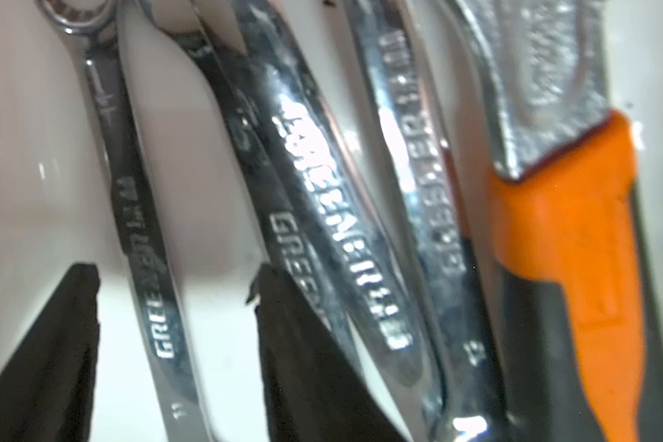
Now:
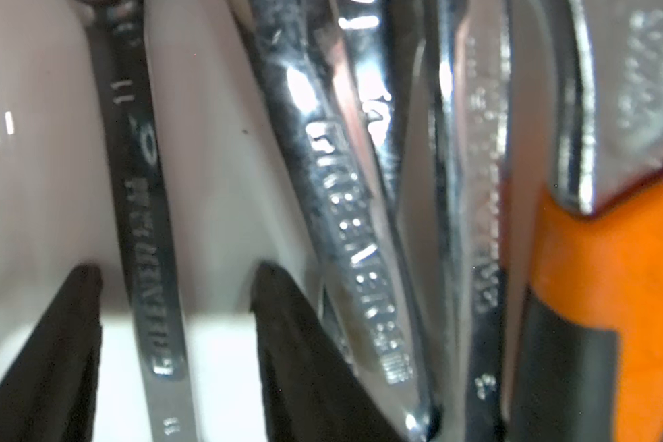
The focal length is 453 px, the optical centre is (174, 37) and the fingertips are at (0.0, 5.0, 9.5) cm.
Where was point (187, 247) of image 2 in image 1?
[185, 238]
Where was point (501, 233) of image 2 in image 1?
[453, 201]
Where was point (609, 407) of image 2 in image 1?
[572, 352]
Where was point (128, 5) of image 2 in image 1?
[105, 33]
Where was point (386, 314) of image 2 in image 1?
[376, 281]
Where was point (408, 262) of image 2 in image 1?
[388, 230]
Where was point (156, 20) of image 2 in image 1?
[130, 44]
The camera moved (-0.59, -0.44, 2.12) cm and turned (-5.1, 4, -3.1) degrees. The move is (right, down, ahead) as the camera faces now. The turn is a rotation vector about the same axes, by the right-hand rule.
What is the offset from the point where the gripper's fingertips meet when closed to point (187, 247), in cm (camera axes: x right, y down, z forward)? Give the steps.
Same point in image 1: (185, 238)
Lens distortion: small
With the camera's turn undone = (185, 238) rotated by (5.1, -4, 3.1) degrees = (144, 191)
Parallax in y = 191 - 247 = -56 px
Pixels from centre = 191 - 37 = 154 px
Depth = (focal length · move down - pixels from centre · move ahead) / parallax = (453 · (-0.44) - 154 · 2.12) / (-56) = (-199.32 - 326.48) / (-56) = -525.8 / (-56) = 9.4 cm
Right of the camera ≈ 0.3 cm
Down from the camera ≈ 4.1 cm
Offset = (right, down, depth) - fingertips = (0.3, 4.1, 9.4) - (0.0, 5.0, 9.5) = (0.3, -0.9, -0.1) cm
Between the fingers? yes
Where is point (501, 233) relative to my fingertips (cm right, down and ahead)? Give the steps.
Same point in image 1: (453, 201)
Lens distortion: small
With the camera's turn undone = (453, 201) rotated by (5.1, -4, 3.1) degrees = (397, 164)
Parallax in x = 397 - 501 = -104 px
Pixels from centre = 397 - 174 = 223 px
Depth = (focal length · move right - pixels from centre · move ahead) / parallax = (453 · (-0.59) - 223 · 2.12) / (-104) = (-267.27 - 472.76) / (-104) = -740.03 / (-104) = 7.1 cm
Right of the camera ≈ 5.1 cm
Down from the camera ≈ 2.9 cm
Offset = (right, down, depth) - fingertips = (5.1, 2.9, 7.1) - (0.0, 5.0, 9.5) = (5.1, -2.1, -2.4) cm
Between the fingers? no
